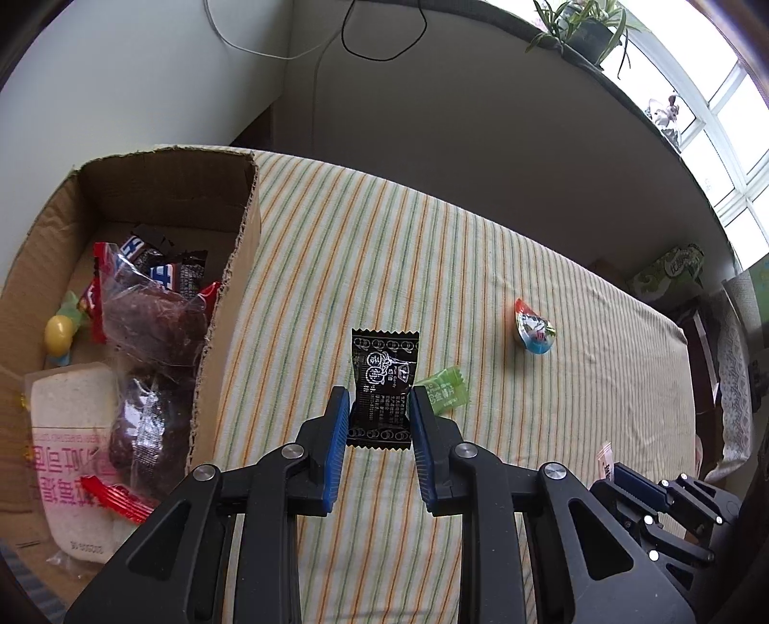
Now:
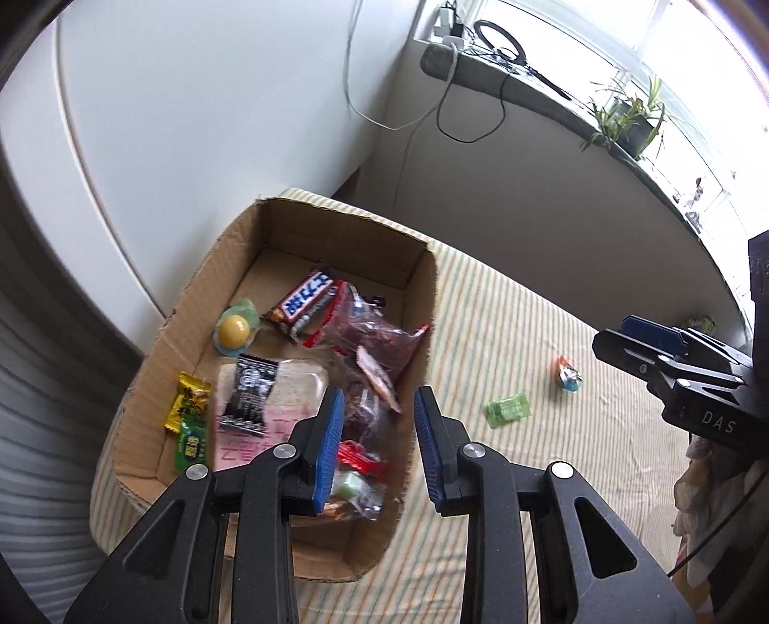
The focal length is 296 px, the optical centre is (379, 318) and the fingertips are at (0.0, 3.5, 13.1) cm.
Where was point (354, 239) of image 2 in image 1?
[170, 181]
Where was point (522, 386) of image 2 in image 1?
[455, 355]
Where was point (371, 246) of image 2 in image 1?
[192, 185]
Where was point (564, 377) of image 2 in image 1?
[524, 332]
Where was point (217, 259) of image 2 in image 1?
[30, 256]
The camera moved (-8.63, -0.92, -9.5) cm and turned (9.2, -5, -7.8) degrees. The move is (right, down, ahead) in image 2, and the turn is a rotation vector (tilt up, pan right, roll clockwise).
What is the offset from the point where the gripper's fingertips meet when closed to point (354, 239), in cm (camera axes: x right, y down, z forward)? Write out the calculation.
Match in image 1: (170, 181)
Lens distortion: too large to triangulate
Depth ≈ 25.8 cm
Right of the camera ≈ -2.2 cm
Down from the camera ≈ -7.1 cm
Offset = (right, down, depth) - fingertips = (-2.2, -7.1, 25.8) - (0.0, 3.5, 13.1) = (-2.2, -10.6, 12.7) cm
If I closed now, would that point be between the fingertips? no
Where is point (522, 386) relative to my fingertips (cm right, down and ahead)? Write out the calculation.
Match in image 1: (455, 355)
Lens distortion: too large to triangulate
Depth ≈ 27.0 cm
Right of the camera ≈ 14.6 cm
Down from the camera ≈ 6.9 cm
Offset = (right, down, depth) - fingertips = (14.6, 6.9, 27.0) - (0.0, 3.5, 13.1) = (14.6, 3.4, 13.9) cm
If I closed now, would that point be between the fingertips? no
